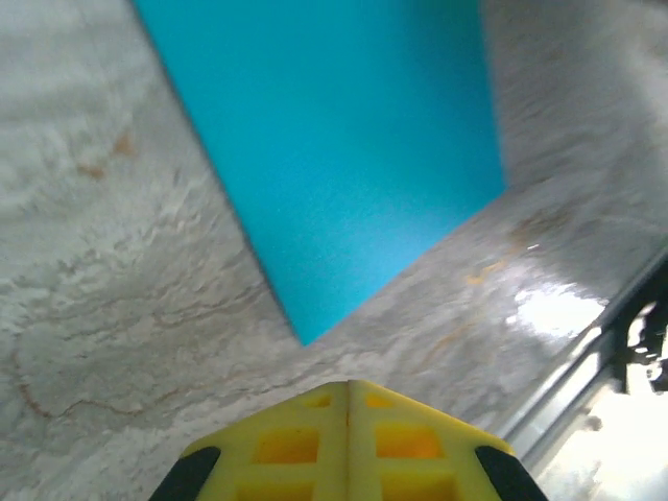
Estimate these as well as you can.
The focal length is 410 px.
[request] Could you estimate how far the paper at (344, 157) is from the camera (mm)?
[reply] The camera is 112mm from the paper at (344, 157).
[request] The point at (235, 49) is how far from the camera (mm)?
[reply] Maybe 89mm.
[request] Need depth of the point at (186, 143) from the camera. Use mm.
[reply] Roughly 89mm.
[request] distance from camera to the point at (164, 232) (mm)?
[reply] Roughly 90mm from the viewpoint.
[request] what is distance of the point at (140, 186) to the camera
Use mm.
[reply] Looks like 85mm.
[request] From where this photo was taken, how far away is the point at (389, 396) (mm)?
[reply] That's 81mm.
